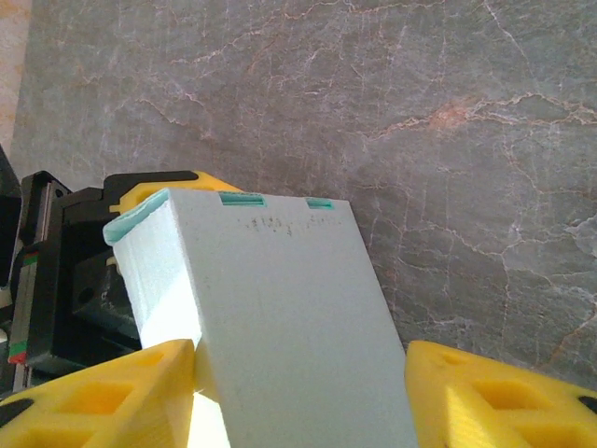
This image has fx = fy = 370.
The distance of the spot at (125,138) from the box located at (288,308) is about 266 millimetres.
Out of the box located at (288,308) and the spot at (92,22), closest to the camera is the box located at (288,308).
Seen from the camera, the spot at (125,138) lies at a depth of 313 millimetres.
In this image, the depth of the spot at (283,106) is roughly 204 millimetres.
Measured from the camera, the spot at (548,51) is 129 millimetres away.
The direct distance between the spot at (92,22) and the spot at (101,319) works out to 341 millimetres.
